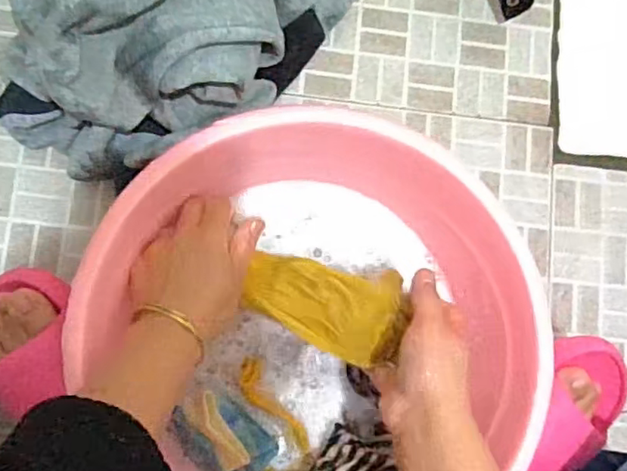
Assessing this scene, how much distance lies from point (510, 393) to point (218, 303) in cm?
22.6

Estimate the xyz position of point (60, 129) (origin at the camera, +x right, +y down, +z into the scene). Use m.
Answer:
(-0.220, -0.091, 0.515)

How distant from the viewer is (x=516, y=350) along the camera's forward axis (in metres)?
0.457

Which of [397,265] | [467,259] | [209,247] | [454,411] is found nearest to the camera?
[454,411]

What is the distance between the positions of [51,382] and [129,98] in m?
0.216

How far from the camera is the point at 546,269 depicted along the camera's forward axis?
1.922ft

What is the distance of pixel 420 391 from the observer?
1.271 feet

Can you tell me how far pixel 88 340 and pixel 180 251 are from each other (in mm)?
90

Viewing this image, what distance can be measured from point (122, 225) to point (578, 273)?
0.422 metres

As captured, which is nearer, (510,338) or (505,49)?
(510,338)

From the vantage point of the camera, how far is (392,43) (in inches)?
23.34

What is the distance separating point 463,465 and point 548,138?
0.362 meters

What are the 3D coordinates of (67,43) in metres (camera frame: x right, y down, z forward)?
(-0.167, -0.129, 0.403)

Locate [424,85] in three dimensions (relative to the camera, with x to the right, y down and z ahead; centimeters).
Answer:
(10.6, -14.4, 59.7)

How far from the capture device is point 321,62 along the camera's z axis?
0.584 metres

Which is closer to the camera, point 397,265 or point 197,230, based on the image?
point 197,230

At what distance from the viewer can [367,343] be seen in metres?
0.467

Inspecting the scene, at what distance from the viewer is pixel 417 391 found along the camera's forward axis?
1.276 feet

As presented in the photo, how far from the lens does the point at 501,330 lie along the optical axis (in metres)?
0.472

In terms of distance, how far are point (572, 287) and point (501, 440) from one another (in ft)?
0.666

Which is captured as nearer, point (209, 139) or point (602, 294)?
point (209, 139)

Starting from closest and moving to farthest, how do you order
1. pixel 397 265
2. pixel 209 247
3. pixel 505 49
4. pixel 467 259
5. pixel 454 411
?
pixel 454 411 → pixel 209 247 → pixel 467 259 → pixel 397 265 → pixel 505 49

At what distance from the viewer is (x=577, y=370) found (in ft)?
1.622
